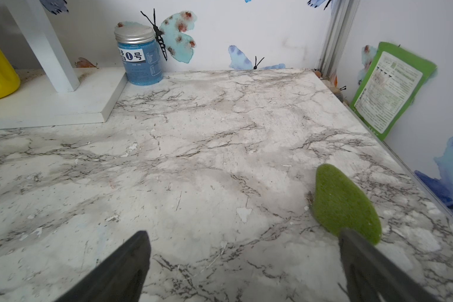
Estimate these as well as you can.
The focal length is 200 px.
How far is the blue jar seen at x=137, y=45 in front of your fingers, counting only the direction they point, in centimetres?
Around 29.0 centimetres to go.
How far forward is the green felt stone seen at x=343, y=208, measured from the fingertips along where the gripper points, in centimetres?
6.9 centimetres ahead.
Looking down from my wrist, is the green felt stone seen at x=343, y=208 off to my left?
no
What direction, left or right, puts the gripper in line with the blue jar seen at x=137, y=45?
Pretty sure it's left.
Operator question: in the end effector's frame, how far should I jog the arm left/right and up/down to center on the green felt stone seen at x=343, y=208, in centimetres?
It's 9.3 centimetres right and 5.1 centimetres down.
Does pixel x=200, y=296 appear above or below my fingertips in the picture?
In the picture, pixel x=200, y=296 is below the fingertips.
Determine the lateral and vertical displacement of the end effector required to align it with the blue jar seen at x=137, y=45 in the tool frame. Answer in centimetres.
You'd move 17.4 centimetres left and 6.0 centimetres up.
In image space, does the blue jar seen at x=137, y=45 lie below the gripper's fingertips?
No.
